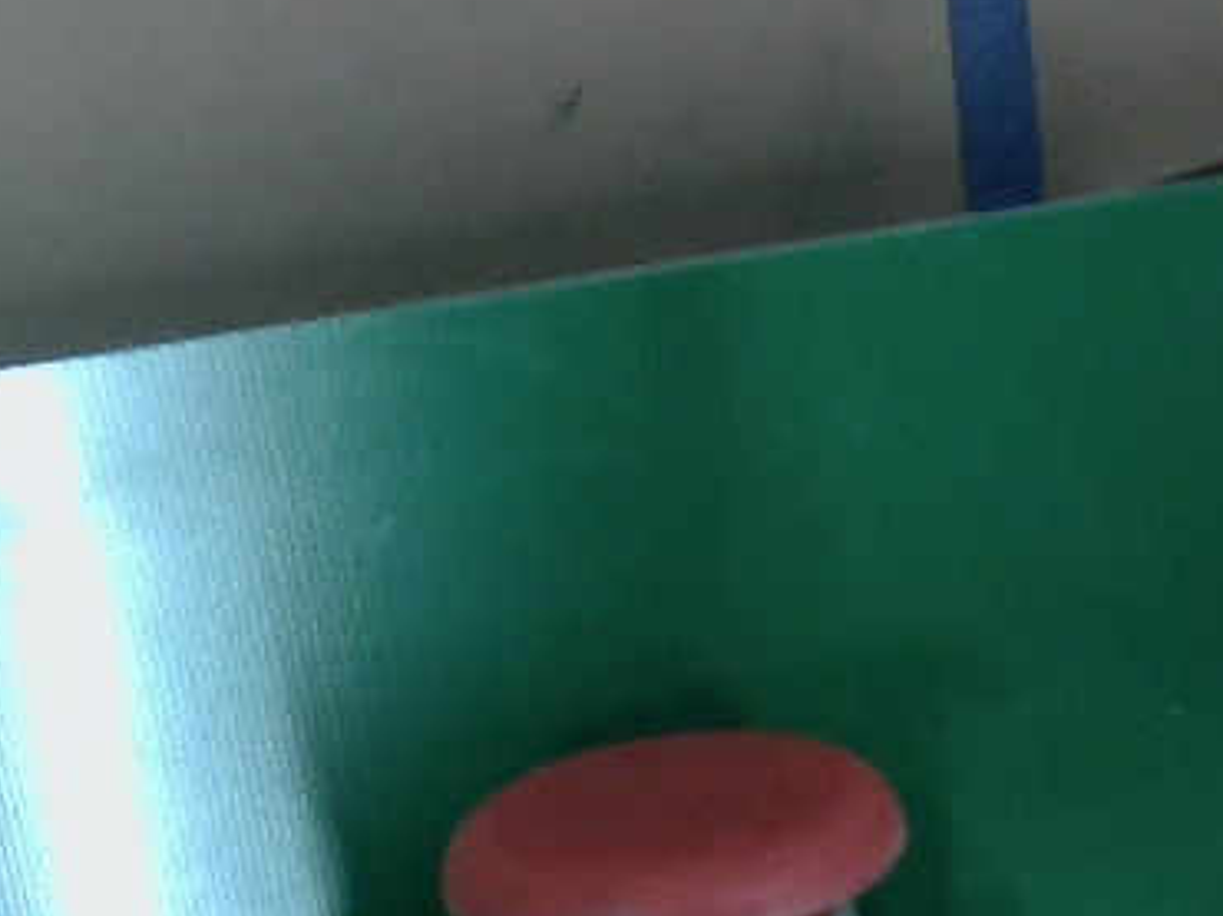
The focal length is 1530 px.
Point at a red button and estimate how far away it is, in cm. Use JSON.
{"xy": [675, 864], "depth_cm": 12.5}
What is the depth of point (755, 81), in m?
0.203
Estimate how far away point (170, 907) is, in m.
0.156
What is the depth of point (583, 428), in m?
0.143
